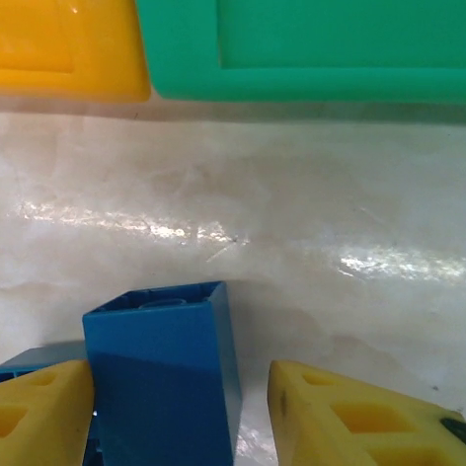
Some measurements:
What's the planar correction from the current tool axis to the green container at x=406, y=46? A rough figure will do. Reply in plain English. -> The in-plane displacement between the gripper axis and the green container at x=406, y=46 amounts to 41 millimetres right and 73 millimetres up.
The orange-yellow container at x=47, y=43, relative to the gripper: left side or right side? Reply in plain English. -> Measured against the claw, the orange-yellow container at x=47, y=43 lies left.
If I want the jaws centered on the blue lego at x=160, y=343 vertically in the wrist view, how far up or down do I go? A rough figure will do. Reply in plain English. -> The TCP, moving up or down in the tool frame to center on the blue lego at x=160, y=343, needs to go 14 millimetres up.
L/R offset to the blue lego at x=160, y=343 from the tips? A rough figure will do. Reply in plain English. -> For the fingers to line up with the blue lego at x=160, y=343, the hand should shift 5 millimetres left.
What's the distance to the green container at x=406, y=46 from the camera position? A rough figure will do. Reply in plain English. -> The distance from the camera to the green container at x=406, y=46 is 71 millimetres.
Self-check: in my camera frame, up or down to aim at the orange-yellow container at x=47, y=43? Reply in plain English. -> The gripper, to aim squarely at the orange-yellow container at x=47, y=43, must move in the image up.
